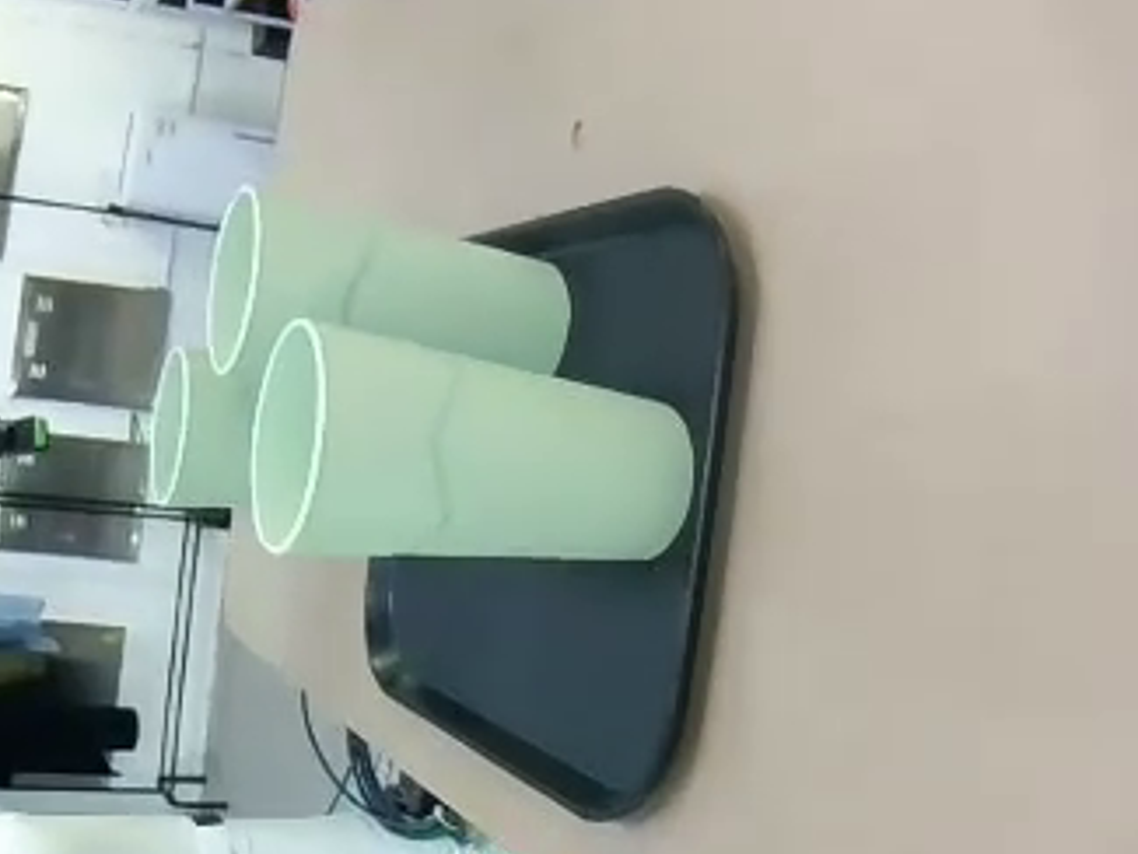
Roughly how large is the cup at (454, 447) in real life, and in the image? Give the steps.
True size ~ 17.3 cm
Edges: (252, 436), (693, 462)
Size in the image = sqrt((693 - 252)**2 + (462 - 436)**2) = 442 px
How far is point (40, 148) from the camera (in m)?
3.94
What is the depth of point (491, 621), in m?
0.64
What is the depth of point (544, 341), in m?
0.59
